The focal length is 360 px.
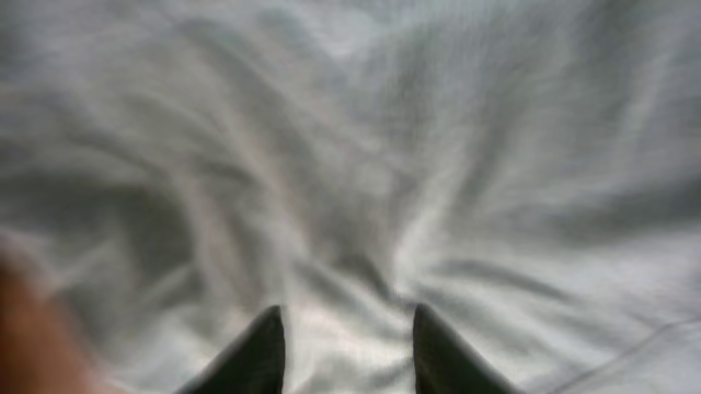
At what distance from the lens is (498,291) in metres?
0.11

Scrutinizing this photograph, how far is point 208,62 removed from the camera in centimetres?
9.3

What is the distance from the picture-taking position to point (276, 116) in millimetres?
97

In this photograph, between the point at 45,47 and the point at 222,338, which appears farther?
the point at 222,338

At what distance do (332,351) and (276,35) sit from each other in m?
0.10

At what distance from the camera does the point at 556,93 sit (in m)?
0.09

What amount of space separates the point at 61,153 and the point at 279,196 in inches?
2.72

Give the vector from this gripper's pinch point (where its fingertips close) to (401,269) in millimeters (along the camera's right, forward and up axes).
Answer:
(16, 15, 11)

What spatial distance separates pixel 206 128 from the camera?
100 mm

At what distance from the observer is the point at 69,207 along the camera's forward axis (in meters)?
0.12

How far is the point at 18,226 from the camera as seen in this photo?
120 mm

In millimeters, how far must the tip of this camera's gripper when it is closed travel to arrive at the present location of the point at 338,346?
35

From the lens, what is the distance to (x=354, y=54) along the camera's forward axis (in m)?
0.09

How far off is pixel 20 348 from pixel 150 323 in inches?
2.46

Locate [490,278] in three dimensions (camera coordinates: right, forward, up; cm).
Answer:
(4.2, 10.8, -2.5)

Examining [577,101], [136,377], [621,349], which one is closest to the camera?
[577,101]

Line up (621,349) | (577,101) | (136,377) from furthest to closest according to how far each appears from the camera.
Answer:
(136,377), (621,349), (577,101)

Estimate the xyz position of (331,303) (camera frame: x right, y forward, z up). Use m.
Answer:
(-0.007, 0.118, -0.035)

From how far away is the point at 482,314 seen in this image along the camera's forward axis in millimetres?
113

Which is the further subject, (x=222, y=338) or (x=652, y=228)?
(x=222, y=338)

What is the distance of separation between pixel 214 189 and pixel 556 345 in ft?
0.39

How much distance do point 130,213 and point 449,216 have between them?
0.327 ft

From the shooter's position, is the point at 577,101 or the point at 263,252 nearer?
the point at 577,101

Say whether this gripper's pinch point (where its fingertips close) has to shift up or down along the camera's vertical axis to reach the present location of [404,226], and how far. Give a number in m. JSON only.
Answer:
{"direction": "up", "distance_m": 0.025}

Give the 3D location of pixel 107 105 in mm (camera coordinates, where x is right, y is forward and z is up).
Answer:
(-70, 101, 26)

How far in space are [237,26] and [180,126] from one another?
0.03 metres

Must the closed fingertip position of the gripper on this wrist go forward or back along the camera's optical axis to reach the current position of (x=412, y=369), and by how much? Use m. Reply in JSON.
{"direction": "forward", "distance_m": 0.030}
